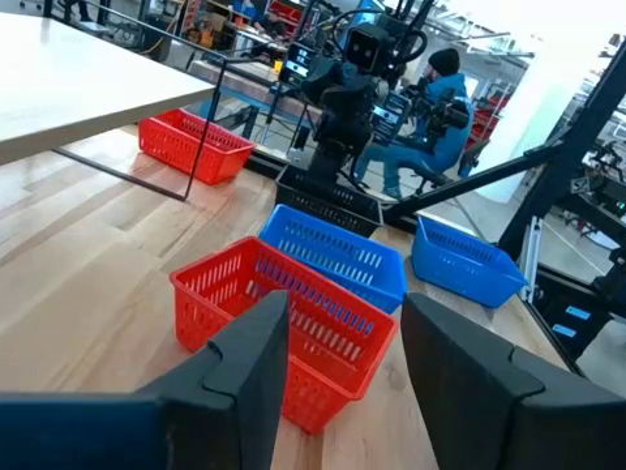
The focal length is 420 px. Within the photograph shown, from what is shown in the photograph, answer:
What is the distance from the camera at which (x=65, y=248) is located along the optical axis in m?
0.37

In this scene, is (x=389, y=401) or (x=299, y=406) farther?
(x=389, y=401)

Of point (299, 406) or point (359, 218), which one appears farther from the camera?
point (359, 218)

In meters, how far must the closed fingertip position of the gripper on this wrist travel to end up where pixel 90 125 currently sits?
0.22

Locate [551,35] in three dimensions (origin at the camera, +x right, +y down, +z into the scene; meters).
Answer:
(1.927, -1.611, 3.394)

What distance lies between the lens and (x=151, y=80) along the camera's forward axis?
39.0cm

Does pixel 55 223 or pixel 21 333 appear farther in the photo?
pixel 55 223

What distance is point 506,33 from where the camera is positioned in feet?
11.31

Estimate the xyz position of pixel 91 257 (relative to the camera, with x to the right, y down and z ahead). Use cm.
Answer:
(-19.6, 2.0, 37.4)

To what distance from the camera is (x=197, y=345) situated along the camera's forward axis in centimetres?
30.8

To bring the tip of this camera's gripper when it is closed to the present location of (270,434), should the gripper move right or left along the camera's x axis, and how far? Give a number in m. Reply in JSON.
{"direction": "left", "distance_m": 0.019}

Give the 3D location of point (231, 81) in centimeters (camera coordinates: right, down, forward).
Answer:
(-34.7, -65.2, 180.0)

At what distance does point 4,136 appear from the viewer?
7.37 inches

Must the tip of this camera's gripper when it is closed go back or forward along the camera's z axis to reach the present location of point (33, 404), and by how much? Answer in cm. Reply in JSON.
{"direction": "back", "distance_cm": 7.6}

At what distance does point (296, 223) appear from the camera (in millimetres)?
496

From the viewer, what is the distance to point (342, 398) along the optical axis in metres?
0.26

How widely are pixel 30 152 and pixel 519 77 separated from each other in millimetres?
4053

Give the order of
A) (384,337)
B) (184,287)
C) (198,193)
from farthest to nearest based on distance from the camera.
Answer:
(198,193) → (384,337) → (184,287)

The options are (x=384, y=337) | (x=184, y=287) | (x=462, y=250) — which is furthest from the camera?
(x=462, y=250)

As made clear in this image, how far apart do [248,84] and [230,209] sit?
139.4 cm

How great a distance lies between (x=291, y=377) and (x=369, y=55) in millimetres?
456

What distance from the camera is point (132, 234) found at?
1.415ft

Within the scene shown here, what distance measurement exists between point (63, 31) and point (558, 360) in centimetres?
68.9

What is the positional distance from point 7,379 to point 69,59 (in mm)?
250

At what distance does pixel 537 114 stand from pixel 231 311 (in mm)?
3894

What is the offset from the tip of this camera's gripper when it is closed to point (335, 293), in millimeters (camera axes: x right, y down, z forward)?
(9, 29, 251)

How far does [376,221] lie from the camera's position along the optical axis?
625 millimetres
